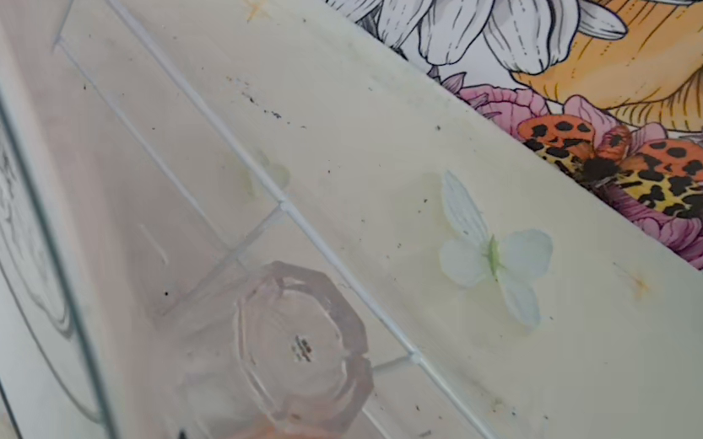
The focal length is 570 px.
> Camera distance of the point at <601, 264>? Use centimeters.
55.4 centimeters.
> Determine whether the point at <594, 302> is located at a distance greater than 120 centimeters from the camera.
Nope.
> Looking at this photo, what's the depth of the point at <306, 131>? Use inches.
16.9 inches.
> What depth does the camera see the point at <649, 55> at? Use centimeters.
49.1 centimeters.
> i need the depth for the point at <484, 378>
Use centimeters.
44.5 centimeters.
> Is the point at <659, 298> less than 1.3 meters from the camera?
Yep.
